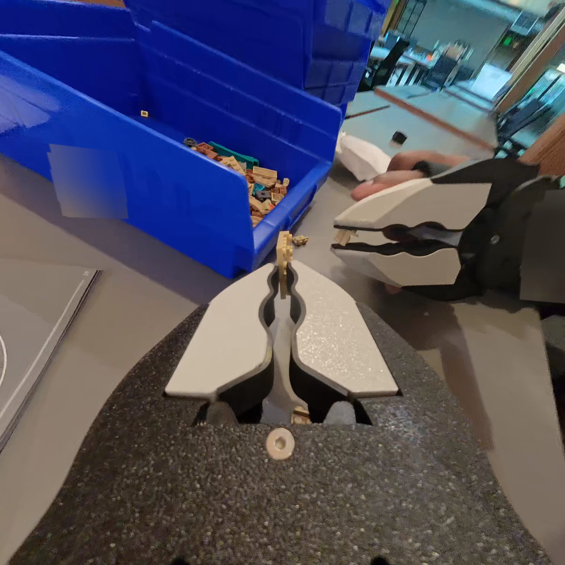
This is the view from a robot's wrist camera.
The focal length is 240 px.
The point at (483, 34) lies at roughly 4392 millimetres from the camera.
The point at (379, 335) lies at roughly 80 millimetres from the camera.
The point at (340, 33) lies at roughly 282 millimetres from the camera.
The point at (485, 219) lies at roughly 152 millimetres from the camera.
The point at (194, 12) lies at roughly 281 millimetres from the camera.
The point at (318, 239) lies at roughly 279 millimetres from the camera.
